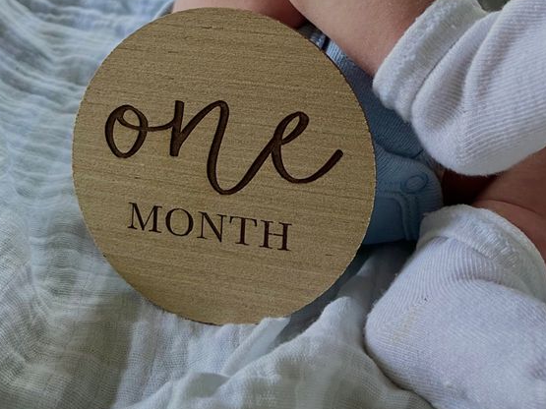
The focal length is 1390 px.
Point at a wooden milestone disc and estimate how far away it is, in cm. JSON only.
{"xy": [222, 164], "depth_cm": 42.9}
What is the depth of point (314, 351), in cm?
40.6
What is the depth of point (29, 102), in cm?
52.7
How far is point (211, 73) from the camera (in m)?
0.429
